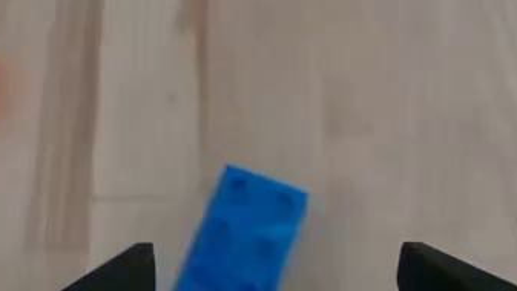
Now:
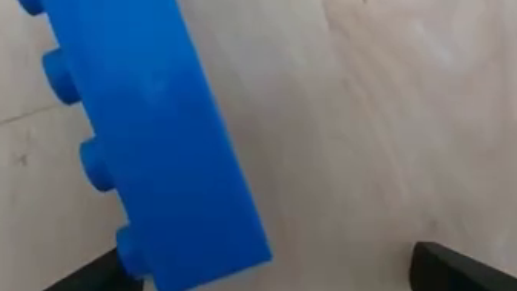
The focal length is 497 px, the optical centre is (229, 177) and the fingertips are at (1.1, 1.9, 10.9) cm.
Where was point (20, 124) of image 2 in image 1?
[158, 201]
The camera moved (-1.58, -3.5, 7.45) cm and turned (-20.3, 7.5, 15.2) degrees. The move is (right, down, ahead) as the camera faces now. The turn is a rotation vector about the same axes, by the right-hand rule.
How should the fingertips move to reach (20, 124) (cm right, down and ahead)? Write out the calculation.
Same point in image 1: (158, 201)
Lens distortion: small
With the camera's turn undone = (158, 201) rotated by (20.3, -7.5, -15.2) degrees = (71, 49)
Parallax in y = 49 - 124 = -75 px
Pixels from centre = 49 - 177 = -128 px
Depth = (focal length × move down - pixels from centre × move ahead) / parallax = (497 × (-3.5) - (-128) × 7.45) / (-75) = (-1739.5 - (-953.6)) / (-75) = -785.9 / (-75) = 10.5 cm
Right of the camera = (x - centre x) × depth / focal length = (20 - 229) × 10.5 / 497 = -4.4 cm
Down from the camera = (y - centre y) × depth / focal length = (124 - 177) × 10.5 / 497 = -1.1 cm
Offset = (right, down, depth) - fingertips = (-4.4, -1.1, 10.5) - (1.1, 1.9, 10.9) = (-5.5, -3.0, -0.4) cm
Between the fingers? no
